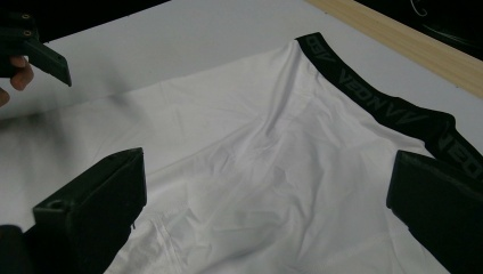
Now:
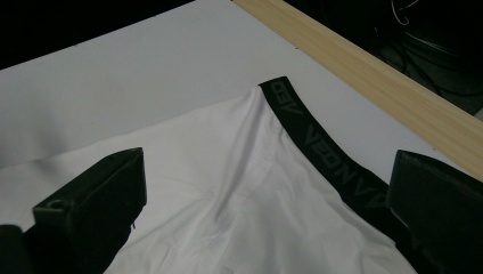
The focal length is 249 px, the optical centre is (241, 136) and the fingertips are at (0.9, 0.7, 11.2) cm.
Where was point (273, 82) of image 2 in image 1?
[308, 37]
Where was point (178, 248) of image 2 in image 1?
[235, 156]
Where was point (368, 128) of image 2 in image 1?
[395, 71]
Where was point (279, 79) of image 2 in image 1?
[313, 34]
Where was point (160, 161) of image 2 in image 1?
[212, 97]
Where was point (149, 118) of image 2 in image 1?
[200, 66]
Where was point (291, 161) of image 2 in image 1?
[327, 95]
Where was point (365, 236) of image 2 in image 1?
[396, 144]
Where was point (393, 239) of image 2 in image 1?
[423, 140]
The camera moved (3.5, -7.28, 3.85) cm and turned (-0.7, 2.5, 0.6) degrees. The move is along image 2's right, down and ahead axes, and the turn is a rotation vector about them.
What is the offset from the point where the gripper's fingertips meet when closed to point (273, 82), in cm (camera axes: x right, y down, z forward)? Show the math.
Match in image 1: (308, 37)
Lens distortion: small
Corrected for the turn = (308, 37) rotated by (0.7, -2.5, -0.6) degrees = (296, 34)
Parallax in y = 34 - 82 = -48 px
Pixels from centre = 34 - 136 = -102 px
Depth = (focal length * move down - pixels from centre * move ahead) / parallax = (249 * (-7.28) - (-102) * 3.85) / (-48) = (-1812.72 - (-392.7)) / (-48) = -1420.02 / (-48) = 29.6 cm
Right of the camera = (x - centre x) * depth / focal length = (273 - 241) * 29.6 / 249 = 3.8 cm
Down from the camera = (y - centre y) * depth / focal length = (82 - 136) * 29.6 / 249 = -6.4 cm
From the fingertips = (right, down, depth) - fingertips = (3.8, -6.4, 29.6) - (0.9, 0.7, 11.2) = (2.9, -7.1, 18.4) cm
Would closing now pinch that exact spot? no
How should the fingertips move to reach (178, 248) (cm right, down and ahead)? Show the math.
Match in image 1: (235, 156)
Lens distortion: small
Corrected for the turn = (235, 156) rotated by (0.7, -2.5, -0.6) degrees = (224, 153)
Parallax in y = 153 - 248 = -95 px
Pixels from centre = 153 - 136 = 17 px
Depth = (focal length * move down - pixels from centre * move ahead) / parallax = (249 * (-7.28) - 17 * 3.85) / (-95) = (-1812.72 - 65.45) / (-95) = -1878.17 / (-95) = 19.8 cm
Right of the camera = (x - centre x) * depth / focal length = (178 - 241) * 19.8 / 249 = -5.0 cm
Down from the camera = (y - centre y) * depth / focal length = (248 - 136) * 19.8 / 249 = 8.9 cm
From the fingertips = (right, down, depth) - fingertips = (-5.0, 8.9, 19.8) - (0.9, 0.7, 11.2) = (-5.9, 8.2, 8.6) cm
Would closing now pinch that exact spot? no
